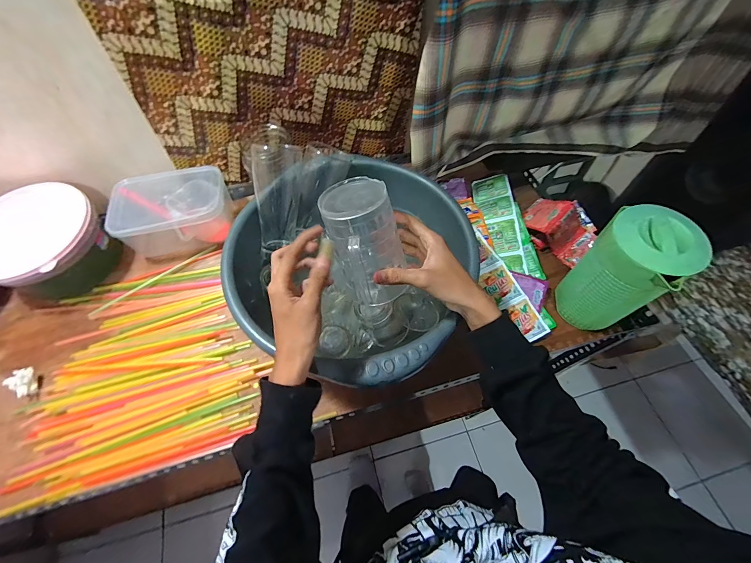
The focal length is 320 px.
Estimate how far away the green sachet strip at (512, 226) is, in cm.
63.2
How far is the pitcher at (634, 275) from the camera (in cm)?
47.6
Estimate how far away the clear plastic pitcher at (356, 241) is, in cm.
38.2
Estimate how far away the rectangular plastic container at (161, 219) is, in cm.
63.2
